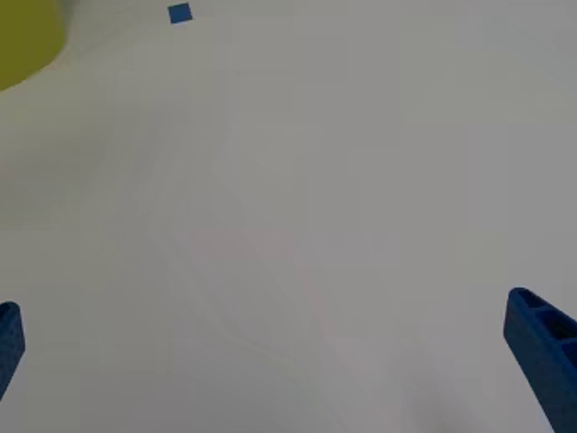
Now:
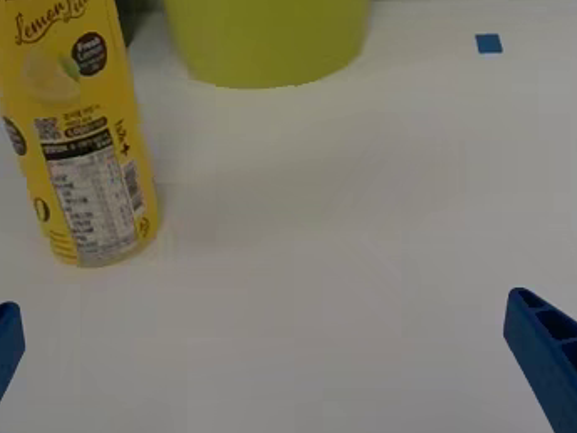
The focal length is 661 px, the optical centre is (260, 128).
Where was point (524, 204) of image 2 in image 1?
[211, 152]
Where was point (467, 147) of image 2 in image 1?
[163, 113]
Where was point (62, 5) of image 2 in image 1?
out of view
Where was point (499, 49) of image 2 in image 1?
[189, 17]
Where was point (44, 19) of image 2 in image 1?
out of view
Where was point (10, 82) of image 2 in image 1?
out of view
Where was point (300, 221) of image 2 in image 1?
[13, 219]
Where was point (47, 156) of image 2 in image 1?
out of view
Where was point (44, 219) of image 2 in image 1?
out of view
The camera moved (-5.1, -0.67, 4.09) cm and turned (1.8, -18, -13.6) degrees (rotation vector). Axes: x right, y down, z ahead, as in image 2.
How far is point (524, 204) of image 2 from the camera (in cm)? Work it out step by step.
Match in image 1: (211, 152)
Lens distortion: small
With the camera's turn undone = (211, 152) rotated by (-1.8, 18, 13.6) degrees = (413, 186)
Disparity in x = 413 − 524 = -111 px
Pixels from centre = 413 − 260 = 153 px
Depth = (focal length × move right − pixels from centre × move ahead) ÷ disparity = (661 × (-5.1) − 153 × 4.09) ÷ (-111) = (-3371.1 − 625.77) ÷ (-111) = -3996.87 ÷ (-111) = 36.0 cm
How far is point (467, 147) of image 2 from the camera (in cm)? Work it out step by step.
Match in image 1: (163, 113)
Lens distortion: small
With the camera's turn undone = (163, 113) rotated by (-1.8, 18, 13.6) degrees = (374, 136)
Disparity in x = 374 − 467 = -93 px
Pixels from centre = 374 − 260 = 114 px
Depth = (focal length × move right − pixels from centre × move ahead) ÷ disparity = (661 × (-5.1) − 114 × 4.09) ÷ (-93) = (-3371.1 − 466.26) ÷ (-93) = -3837.36 ÷ (-93) = 41.3 cm
